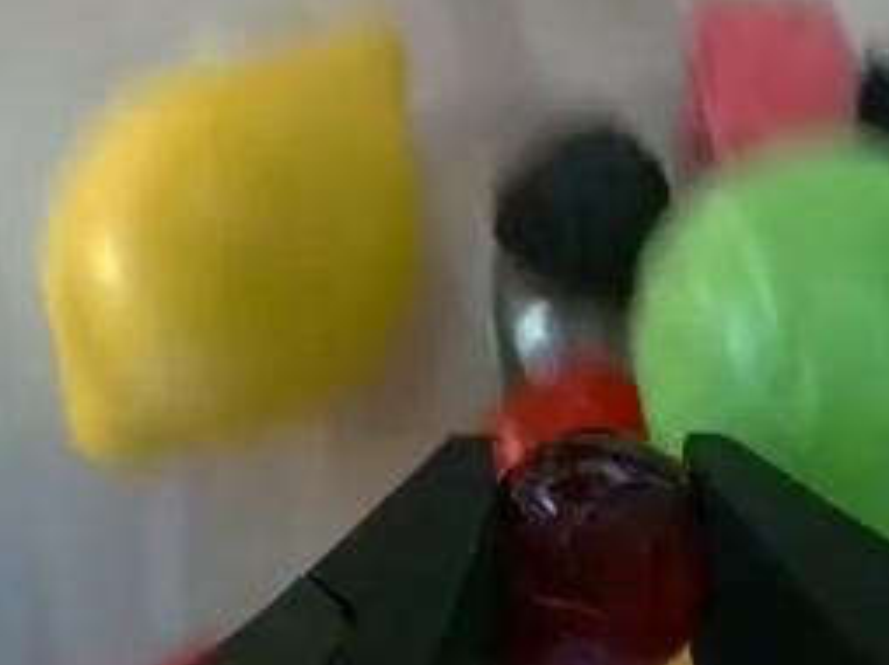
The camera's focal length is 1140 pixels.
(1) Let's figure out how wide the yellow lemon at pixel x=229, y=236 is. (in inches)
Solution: About 1.7 inches.
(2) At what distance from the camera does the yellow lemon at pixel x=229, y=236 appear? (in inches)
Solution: About 4.9 inches.
